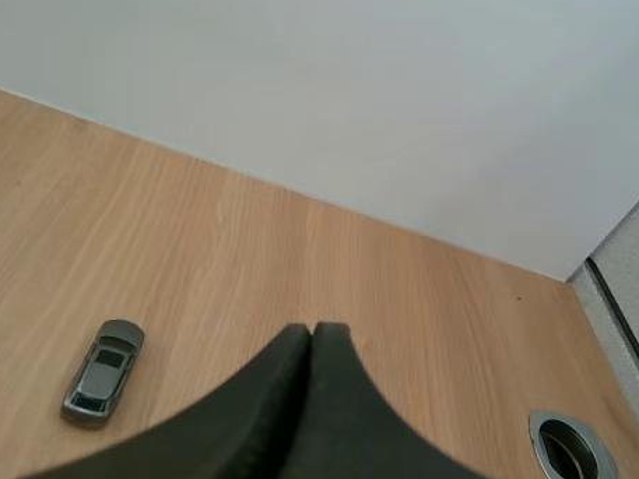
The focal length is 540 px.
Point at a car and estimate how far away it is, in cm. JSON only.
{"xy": [91, 397], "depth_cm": 28.3}
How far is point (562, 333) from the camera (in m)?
0.556
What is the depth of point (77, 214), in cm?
39.5
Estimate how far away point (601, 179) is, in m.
0.555
